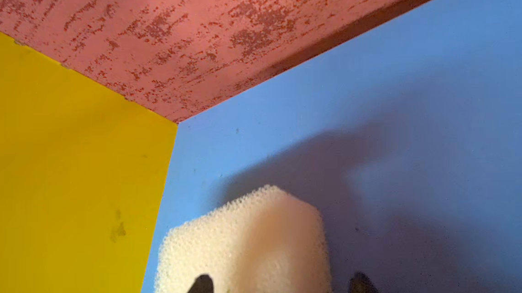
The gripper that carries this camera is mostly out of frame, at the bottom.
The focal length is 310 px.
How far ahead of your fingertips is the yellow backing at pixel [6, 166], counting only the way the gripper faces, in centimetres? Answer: 5.9 cm.
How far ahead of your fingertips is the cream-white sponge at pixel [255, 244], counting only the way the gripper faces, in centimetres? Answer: 2.7 cm.
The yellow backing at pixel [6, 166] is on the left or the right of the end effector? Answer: Left.
